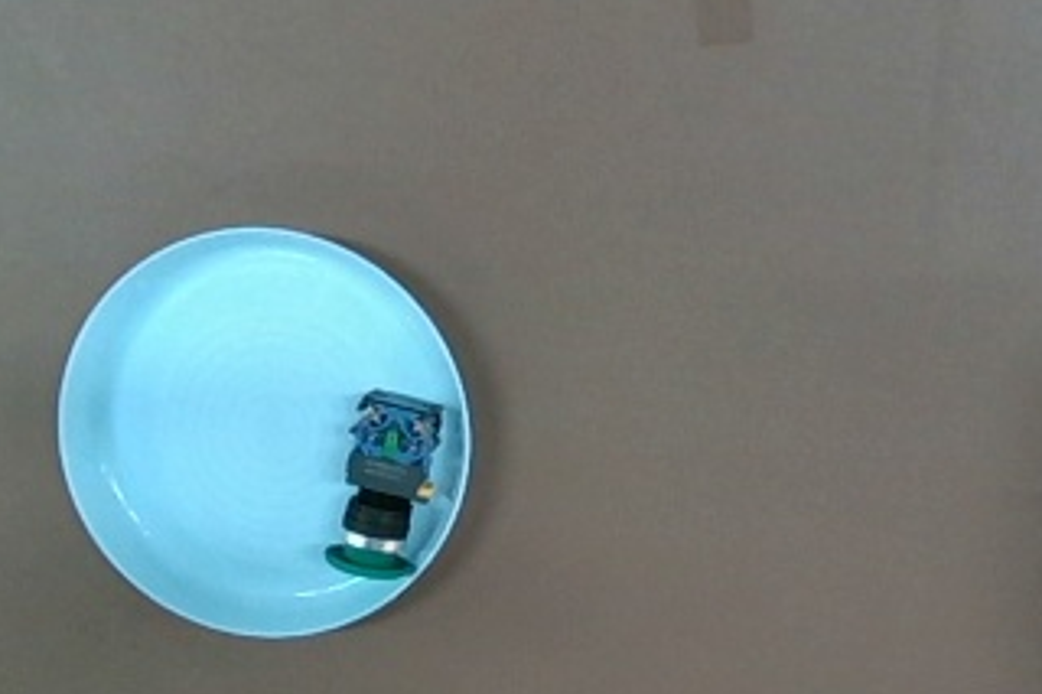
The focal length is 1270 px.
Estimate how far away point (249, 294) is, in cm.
56.2
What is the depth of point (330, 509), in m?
0.575
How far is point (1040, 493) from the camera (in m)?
0.562
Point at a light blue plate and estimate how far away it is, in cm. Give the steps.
Position in the image: (219, 373)
Edges: (263, 229), (263, 633)
Span in pixels = 633 - 229 = 404 px
True span: about 18.2 cm
Distance = focal length * true span / span in pixels = 1270 * 18.2 / 404 = 57.2 cm
